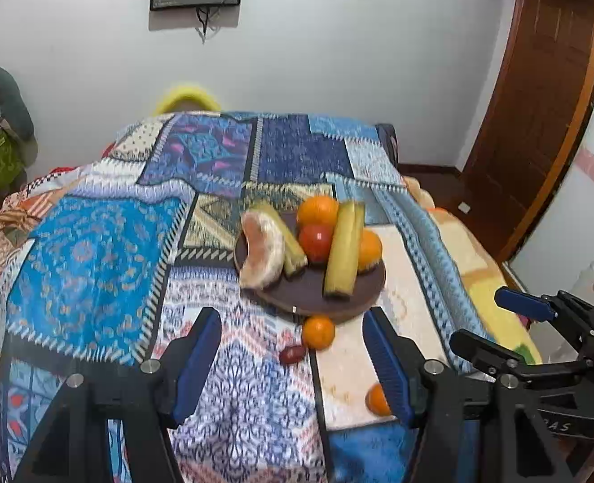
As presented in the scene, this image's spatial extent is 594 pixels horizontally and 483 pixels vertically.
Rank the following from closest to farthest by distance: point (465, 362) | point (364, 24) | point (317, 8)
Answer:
point (465, 362)
point (317, 8)
point (364, 24)

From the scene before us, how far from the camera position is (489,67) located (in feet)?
4.557

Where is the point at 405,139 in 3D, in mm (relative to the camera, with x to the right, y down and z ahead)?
(746, -697, 1701)

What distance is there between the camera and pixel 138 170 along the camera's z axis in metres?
0.424

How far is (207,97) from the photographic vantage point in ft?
3.744

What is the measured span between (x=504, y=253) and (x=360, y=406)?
137.2 cm

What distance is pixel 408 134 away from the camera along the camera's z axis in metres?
1.674

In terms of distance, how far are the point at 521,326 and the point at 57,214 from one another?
0.744 m

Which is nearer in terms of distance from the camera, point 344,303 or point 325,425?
point 325,425

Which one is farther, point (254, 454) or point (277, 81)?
point (277, 81)

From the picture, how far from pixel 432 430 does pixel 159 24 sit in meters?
1.400

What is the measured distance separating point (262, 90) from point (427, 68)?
41.08 inches

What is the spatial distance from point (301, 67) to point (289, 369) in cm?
135.9

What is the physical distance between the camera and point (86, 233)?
0.281 metres

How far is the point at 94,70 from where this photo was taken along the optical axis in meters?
0.820

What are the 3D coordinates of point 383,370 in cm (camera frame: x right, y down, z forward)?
(2.9, 4.3, 8.2)

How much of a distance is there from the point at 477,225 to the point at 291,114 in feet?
5.226

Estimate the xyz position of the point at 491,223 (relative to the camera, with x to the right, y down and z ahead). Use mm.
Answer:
(1424, -134, 1658)

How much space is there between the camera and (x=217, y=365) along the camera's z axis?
0.778ft

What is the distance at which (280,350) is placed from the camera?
0.264 meters

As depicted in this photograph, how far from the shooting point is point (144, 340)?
0.779 feet

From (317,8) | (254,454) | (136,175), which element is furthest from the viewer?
(317,8)

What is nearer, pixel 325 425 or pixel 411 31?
pixel 325 425
